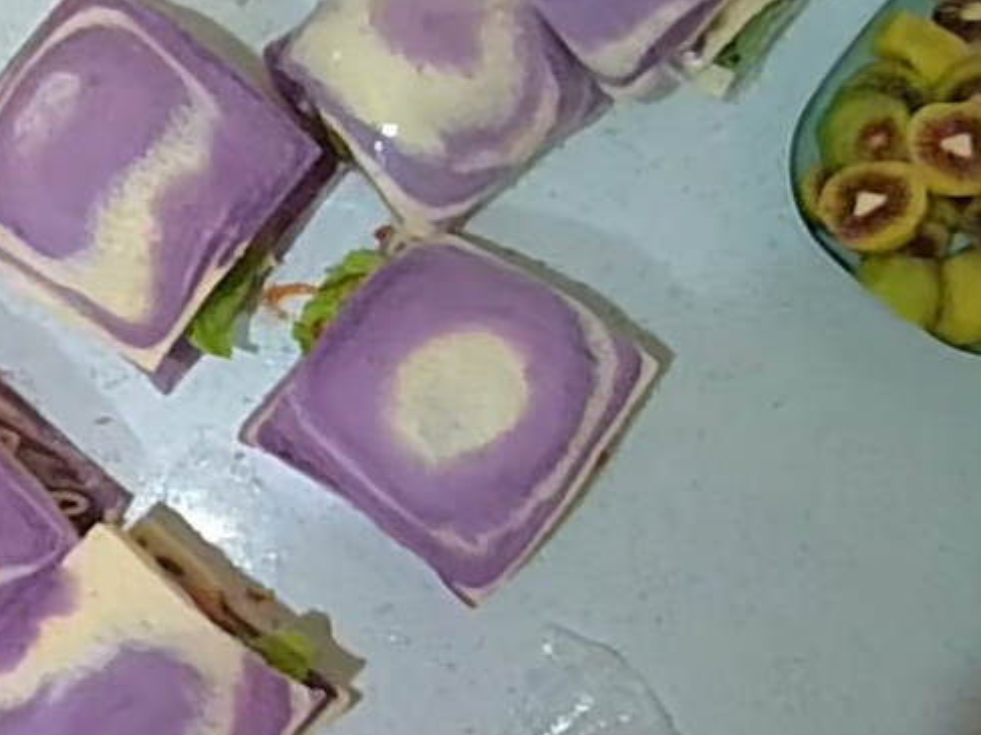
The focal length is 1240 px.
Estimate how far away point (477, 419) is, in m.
0.458
